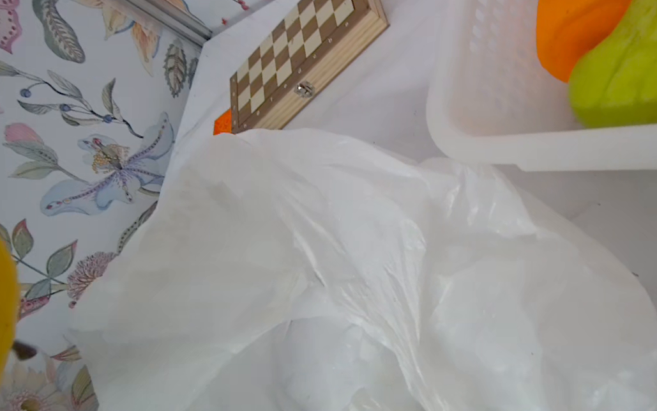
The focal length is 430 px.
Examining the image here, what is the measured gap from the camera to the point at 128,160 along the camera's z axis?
2.720 ft

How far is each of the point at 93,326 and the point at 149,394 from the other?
5.3cm

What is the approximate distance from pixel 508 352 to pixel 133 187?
2.550 ft

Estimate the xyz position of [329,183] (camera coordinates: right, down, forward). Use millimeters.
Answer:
(3, -11, 229)

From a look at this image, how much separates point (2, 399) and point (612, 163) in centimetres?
82.1

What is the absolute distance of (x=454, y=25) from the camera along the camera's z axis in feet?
0.80

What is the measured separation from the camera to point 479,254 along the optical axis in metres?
0.18

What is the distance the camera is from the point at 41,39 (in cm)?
76.5

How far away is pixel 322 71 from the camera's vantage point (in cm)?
50.3

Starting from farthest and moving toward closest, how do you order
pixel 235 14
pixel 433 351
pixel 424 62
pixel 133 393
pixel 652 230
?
pixel 235 14, pixel 424 62, pixel 133 393, pixel 652 230, pixel 433 351

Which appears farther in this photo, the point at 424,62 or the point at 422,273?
the point at 424,62

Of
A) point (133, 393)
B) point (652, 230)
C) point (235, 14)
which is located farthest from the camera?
point (235, 14)

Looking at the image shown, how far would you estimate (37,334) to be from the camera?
730 mm

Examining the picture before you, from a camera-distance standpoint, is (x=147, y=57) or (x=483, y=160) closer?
(x=483, y=160)

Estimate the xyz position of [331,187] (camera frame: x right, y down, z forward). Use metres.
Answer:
(0.004, -0.009, 0.229)

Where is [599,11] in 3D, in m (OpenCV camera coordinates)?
(0.153, -0.103, 0.217)

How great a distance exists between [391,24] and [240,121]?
0.738 feet

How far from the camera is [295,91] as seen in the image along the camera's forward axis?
52.1 cm

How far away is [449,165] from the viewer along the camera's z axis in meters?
0.21

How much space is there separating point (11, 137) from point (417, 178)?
2.370ft

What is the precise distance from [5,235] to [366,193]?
0.69m

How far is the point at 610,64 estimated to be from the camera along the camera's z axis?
19.6cm

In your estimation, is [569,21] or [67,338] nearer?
[569,21]
